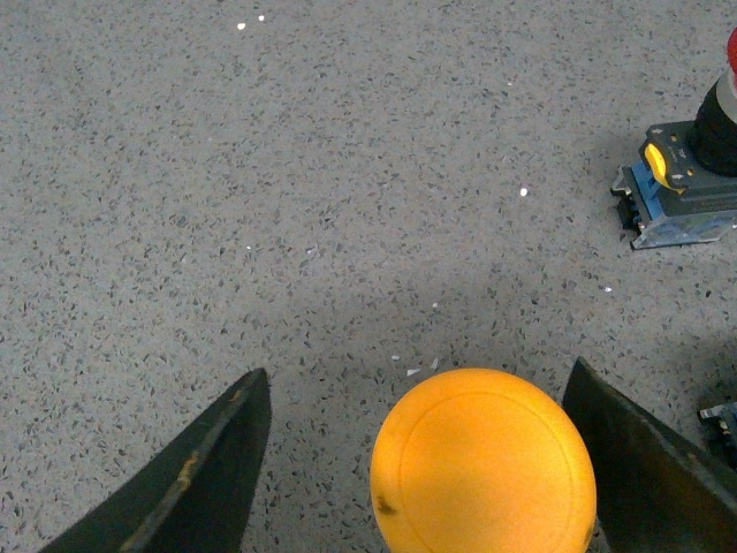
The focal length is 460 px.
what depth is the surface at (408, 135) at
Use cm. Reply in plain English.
Its depth is about 20.4 centimetres.

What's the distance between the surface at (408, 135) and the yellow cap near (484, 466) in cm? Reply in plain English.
16.1 centimetres or so.

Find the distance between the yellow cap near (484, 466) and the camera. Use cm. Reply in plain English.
It's about 7.5 centimetres away.

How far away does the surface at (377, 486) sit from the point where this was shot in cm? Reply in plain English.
7.6 centimetres from the camera.

